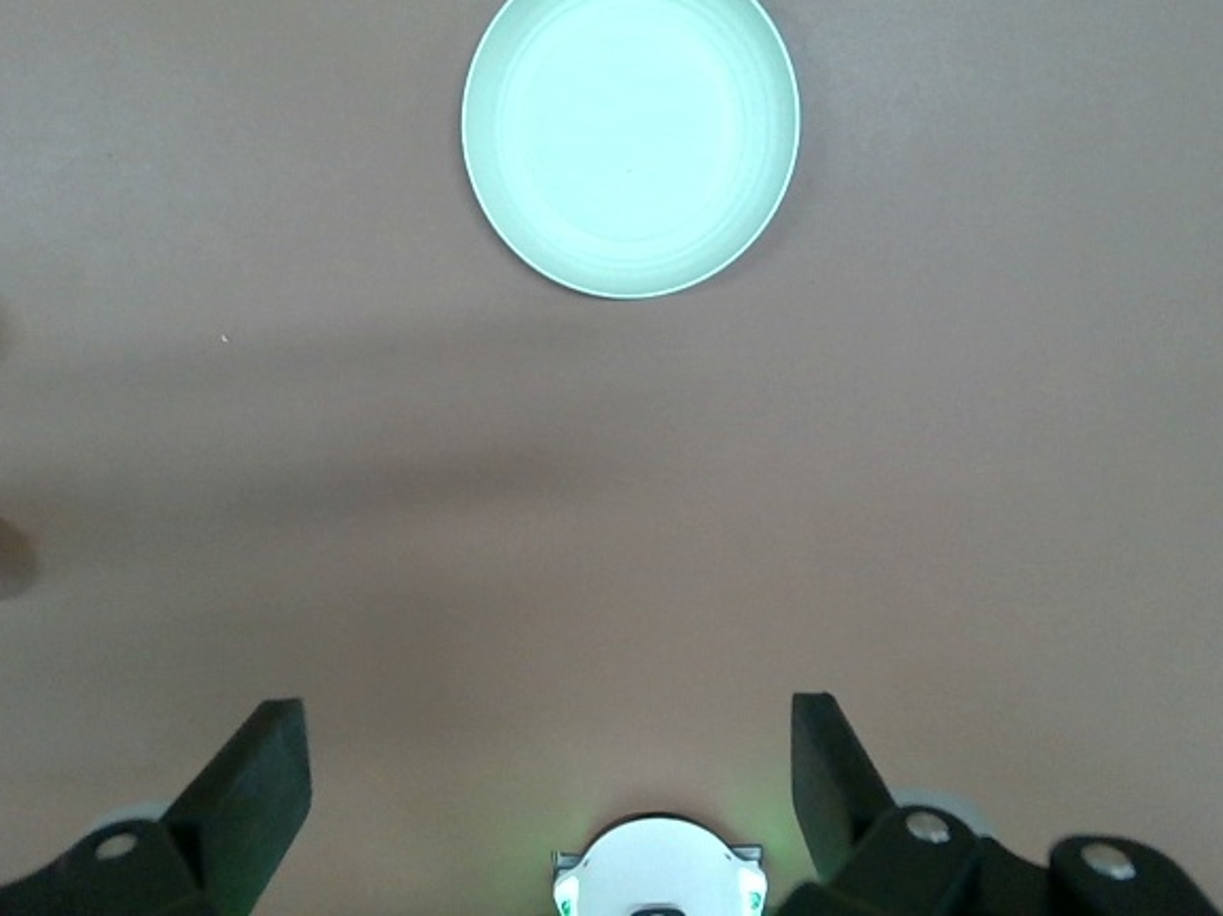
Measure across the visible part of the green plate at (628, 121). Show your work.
True size ≈ 22.7 cm
Opposite edges: (476, 198), (783, 45)
Apparent size = sqrt((783 - 476)^2 + (198 - 45)^2) = 343 px
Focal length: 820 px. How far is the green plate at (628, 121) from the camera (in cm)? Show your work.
Depth = focal length * true size / apparent size = 820 * 22.7 / 343 = 54.3 cm
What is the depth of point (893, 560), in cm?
64.4
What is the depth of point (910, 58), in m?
0.547
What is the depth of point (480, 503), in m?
0.642
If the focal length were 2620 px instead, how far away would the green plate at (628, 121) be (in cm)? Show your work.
Depth = focal length * true size / apparent size = 2620 * 22.7 / 343 = 173.4 cm
